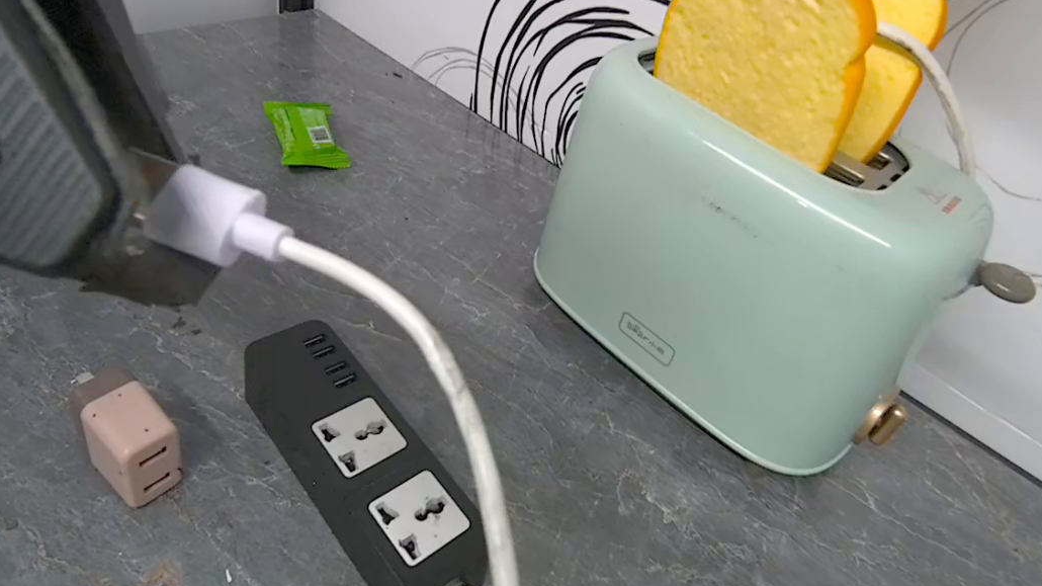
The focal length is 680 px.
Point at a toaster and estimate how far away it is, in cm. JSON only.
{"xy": [764, 282], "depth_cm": 34.3}
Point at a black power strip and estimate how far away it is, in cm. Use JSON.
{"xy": [400, 514], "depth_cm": 30.1}
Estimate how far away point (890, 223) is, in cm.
31.1
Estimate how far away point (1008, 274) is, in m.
0.323
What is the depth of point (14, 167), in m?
0.095
